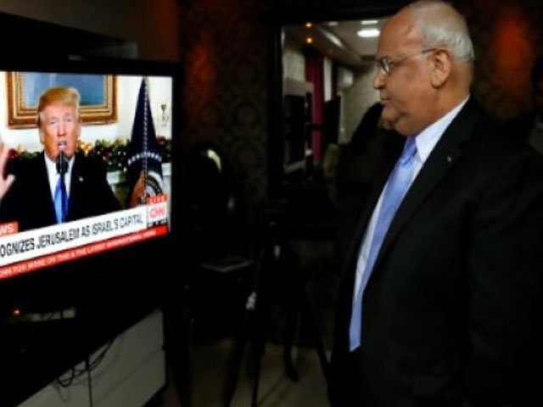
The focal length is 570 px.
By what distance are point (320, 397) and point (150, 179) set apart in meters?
1.37

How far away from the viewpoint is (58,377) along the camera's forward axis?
1852mm

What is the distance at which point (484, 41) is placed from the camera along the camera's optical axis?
299 cm

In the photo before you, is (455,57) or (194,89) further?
(194,89)

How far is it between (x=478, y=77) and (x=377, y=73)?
1.93 metres

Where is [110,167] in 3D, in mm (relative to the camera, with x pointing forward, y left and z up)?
(2092, 585, 131)

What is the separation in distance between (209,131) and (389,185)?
2.27 m

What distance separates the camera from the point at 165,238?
240 centimetres

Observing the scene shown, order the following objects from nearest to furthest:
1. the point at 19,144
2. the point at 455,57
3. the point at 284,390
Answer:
the point at 455,57 < the point at 19,144 < the point at 284,390

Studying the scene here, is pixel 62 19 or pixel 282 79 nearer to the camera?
pixel 62 19

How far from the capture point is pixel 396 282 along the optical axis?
3.93 feet

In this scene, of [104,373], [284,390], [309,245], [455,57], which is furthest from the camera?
[309,245]

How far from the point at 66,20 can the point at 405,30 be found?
176 cm

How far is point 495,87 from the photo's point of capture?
301cm

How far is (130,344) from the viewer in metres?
2.41

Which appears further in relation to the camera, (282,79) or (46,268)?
(282,79)

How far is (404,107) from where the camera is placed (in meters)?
1.29

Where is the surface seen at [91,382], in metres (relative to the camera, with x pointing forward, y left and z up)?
(2.15, 0.67, -0.67)

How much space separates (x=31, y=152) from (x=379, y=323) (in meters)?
1.18

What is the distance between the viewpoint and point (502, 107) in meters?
3.01

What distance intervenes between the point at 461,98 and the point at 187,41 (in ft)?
8.27

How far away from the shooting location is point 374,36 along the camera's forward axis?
10.2 feet

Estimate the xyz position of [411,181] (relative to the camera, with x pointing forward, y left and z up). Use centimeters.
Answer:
(133, -33, 5)
